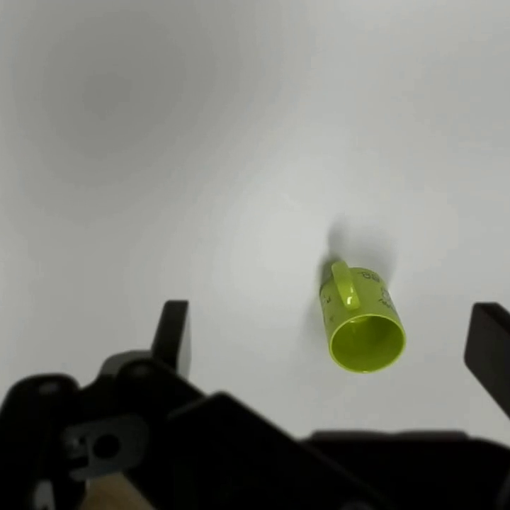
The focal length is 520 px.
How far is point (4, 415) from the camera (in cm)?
10.0
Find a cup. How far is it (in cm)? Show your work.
Location: (365, 331)
Opposite edges: (353, 267), (372, 371)
Size in the image = sqrt((372 - 353)^2 + (371 - 267)^2) = 106 px
Actual size: about 12.3 cm
Depth = focal length * actual size / size in the image = 520 * 12.3 / 106 = 60.3 cm
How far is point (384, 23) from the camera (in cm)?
49.4
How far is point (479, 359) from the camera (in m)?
0.155
